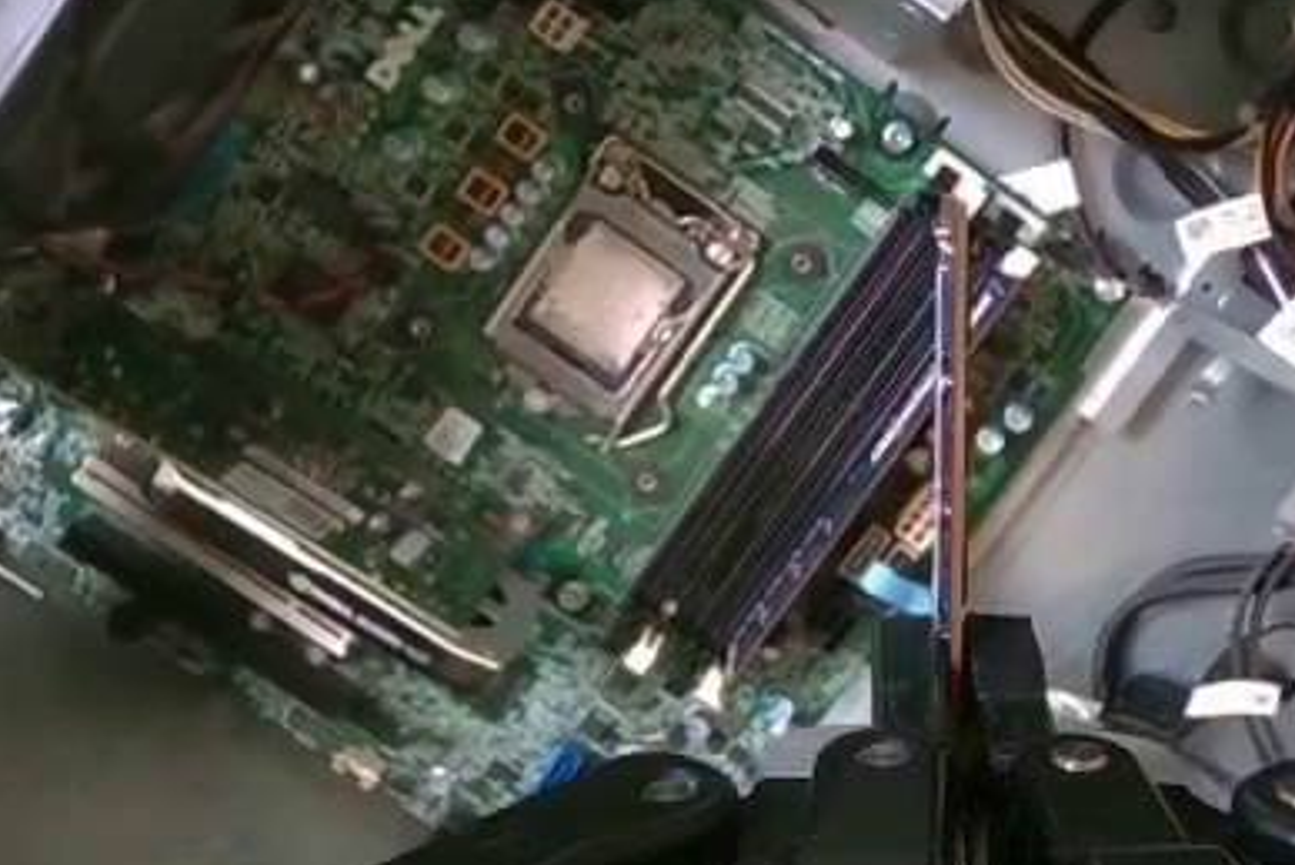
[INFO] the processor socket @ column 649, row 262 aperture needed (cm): 5
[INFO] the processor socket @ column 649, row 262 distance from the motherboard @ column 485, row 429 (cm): 7
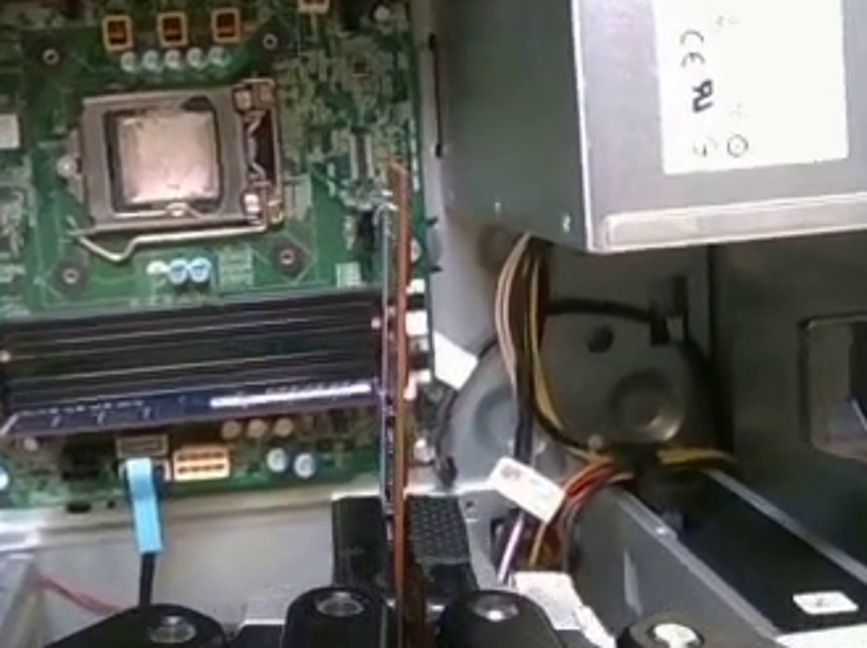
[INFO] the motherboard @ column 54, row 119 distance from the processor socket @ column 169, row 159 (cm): 4
